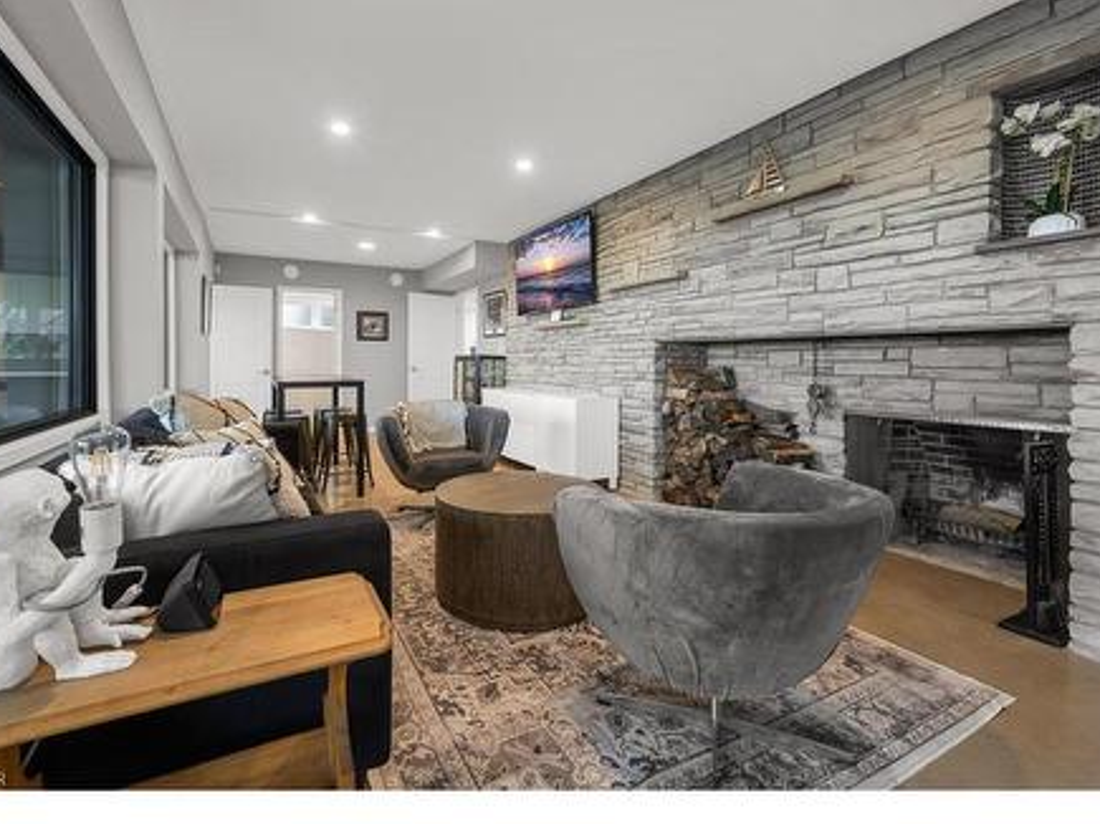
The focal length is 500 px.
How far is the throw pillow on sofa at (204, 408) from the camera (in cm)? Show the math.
Endpoints: (175, 412), (234, 420)
Physical size ≈ 35.4 cm
Size in pixels = √((234 - 175)² + (420 - 412)²) = 60 px
Depth = focal length × physical size / size in pixels = 500 × 35.4 / 60 = 295.0 cm
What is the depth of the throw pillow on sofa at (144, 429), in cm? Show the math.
Endpoints: (137, 409), (161, 445)
Physical size ≈ 17.1 cm
Size in pixels = √((161 - 137)² + (445 - 409)²) = 43 px
Depth = focal length × physical size / size in pixels = 500 × 17.1 / 43 = 198.8 cm
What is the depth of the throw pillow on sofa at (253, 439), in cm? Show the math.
Endpoints: (185, 430), (311, 514)
Physical size ≈ 39.7 cm
Size in pixels = √((311 - 185)² + (514 - 430)²) = 151 px
Depth = focal length × physical size / size in pixels = 500 × 39.7 / 151 = 131.5 cm
